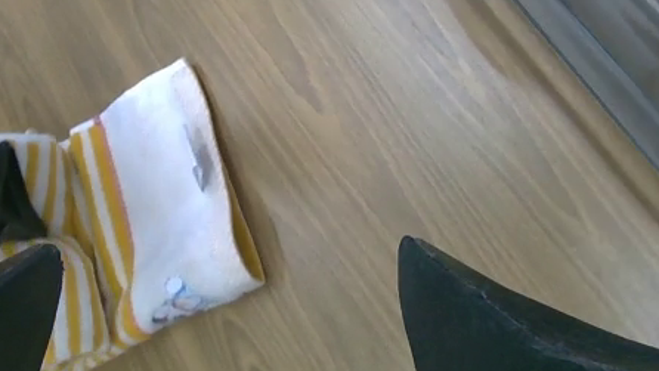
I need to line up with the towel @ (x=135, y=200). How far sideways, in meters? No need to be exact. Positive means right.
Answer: -0.08
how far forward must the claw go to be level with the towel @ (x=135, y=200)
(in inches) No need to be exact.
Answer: 7
